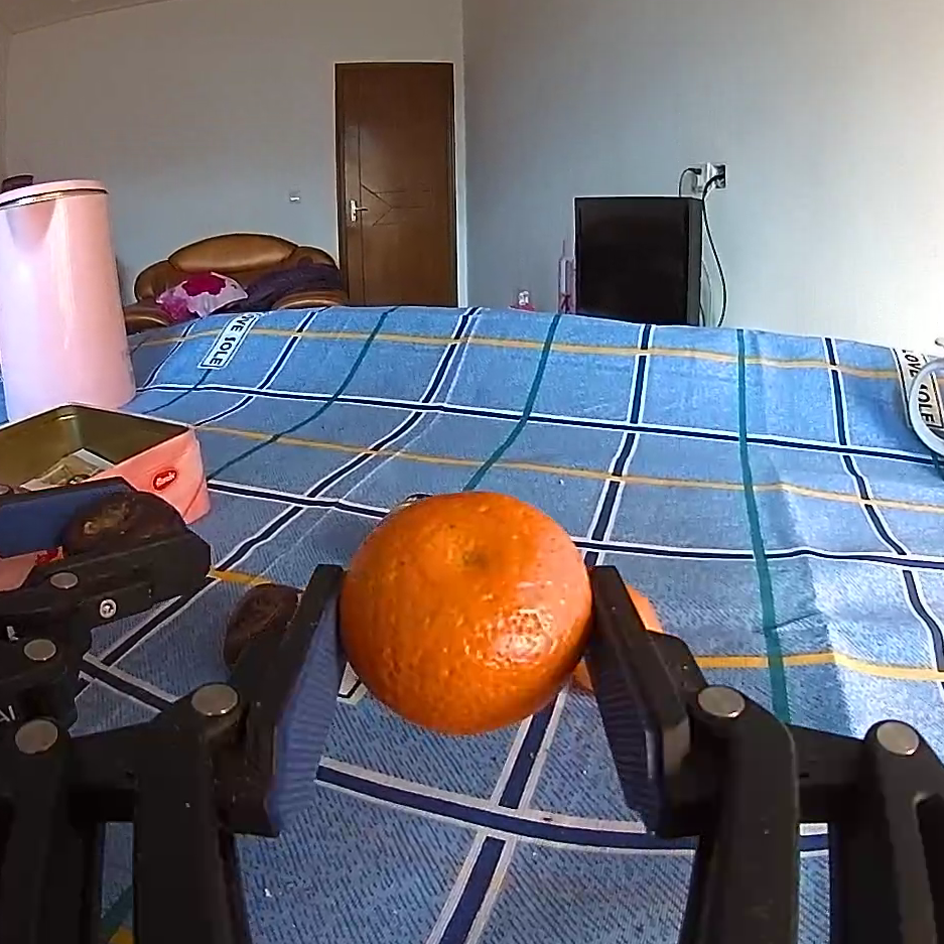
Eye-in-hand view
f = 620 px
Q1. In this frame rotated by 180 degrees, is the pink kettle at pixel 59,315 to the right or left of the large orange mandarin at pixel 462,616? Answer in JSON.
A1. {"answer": "right"}

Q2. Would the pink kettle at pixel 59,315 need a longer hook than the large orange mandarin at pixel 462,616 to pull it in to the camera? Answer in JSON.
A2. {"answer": "yes"}

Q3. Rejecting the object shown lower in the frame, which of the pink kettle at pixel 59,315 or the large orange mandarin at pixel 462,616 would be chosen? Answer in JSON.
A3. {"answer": "the pink kettle"}

